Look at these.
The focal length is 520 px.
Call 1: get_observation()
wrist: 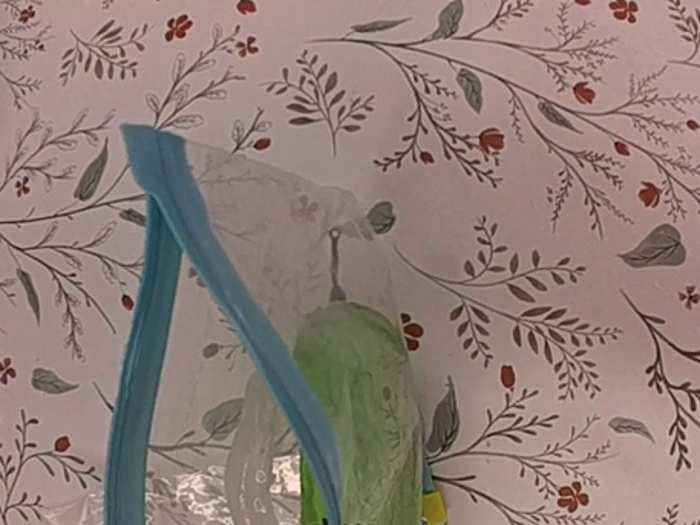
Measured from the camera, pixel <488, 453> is 20.3 cm away.
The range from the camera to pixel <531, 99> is 22.3 cm.
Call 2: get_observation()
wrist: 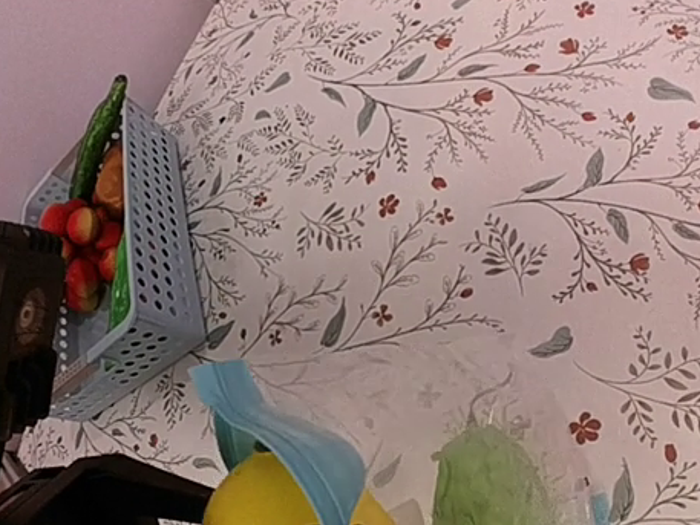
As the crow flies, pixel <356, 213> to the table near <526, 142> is 13.0 cm.
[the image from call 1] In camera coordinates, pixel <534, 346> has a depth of 20.7 cm.
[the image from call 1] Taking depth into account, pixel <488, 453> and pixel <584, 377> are 5.2 cm apart.
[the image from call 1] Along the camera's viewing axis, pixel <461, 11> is 23.3 cm out.
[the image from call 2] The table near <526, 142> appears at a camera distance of 32.3 cm.
